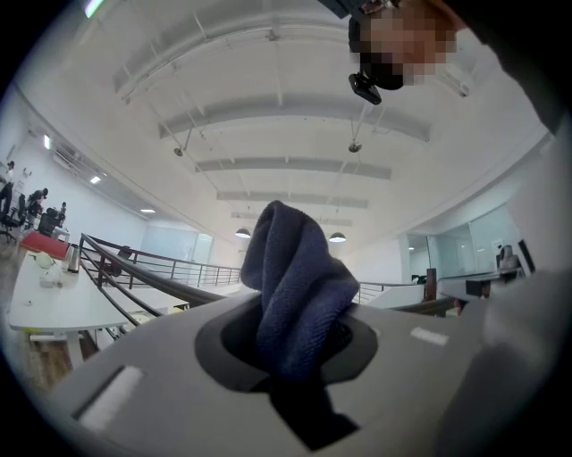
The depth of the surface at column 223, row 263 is five hundred eighty-eight centimetres.
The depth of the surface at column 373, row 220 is three hundred sixty-eight centimetres.
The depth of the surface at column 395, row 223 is two hundred sixty-five centimetres.
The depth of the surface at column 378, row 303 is one hundred fifty-nine centimetres.
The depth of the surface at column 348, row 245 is five hundred fifty-eight centimetres.
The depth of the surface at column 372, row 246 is three hundred eighty-five centimetres.
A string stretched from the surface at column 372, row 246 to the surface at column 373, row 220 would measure eighty-seven centimetres.
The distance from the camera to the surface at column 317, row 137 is two hundred twenty-six centimetres.
